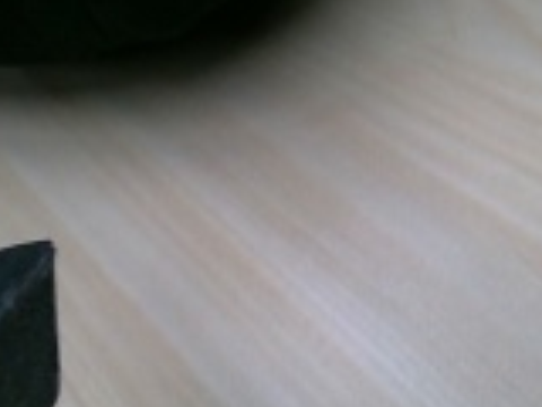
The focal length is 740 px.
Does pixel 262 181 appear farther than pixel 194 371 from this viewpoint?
Yes

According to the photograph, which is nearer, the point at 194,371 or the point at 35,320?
the point at 35,320

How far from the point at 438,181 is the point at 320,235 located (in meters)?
0.034

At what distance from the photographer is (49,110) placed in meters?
0.225

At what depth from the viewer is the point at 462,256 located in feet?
0.577

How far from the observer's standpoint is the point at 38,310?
88mm

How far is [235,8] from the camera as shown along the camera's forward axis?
247mm

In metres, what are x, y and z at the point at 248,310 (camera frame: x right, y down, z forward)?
(-0.005, 0.025, 0.172)

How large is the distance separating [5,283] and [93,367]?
89 mm

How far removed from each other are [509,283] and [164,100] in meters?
0.112

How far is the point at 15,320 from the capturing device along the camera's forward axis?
0.264 feet

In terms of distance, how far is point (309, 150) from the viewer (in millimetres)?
202

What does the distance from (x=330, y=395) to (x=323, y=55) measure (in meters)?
0.111

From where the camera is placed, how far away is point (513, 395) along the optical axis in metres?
0.153

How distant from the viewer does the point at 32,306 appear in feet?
0.279

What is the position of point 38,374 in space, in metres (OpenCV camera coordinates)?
(-0.028, 0.021, 0.088)

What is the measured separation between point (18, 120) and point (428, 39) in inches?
5.01

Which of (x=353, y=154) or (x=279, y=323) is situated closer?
(x=279, y=323)

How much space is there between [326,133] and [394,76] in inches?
1.16

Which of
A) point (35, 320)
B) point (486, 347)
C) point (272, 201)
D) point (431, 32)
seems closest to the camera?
point (35, 320)

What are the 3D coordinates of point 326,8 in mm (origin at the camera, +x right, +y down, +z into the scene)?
(18, -63, 242)

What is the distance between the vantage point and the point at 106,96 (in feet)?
0.740

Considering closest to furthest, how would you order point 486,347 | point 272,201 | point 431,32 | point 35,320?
point 35,320
point 486,347
point 272,201
point 431,32
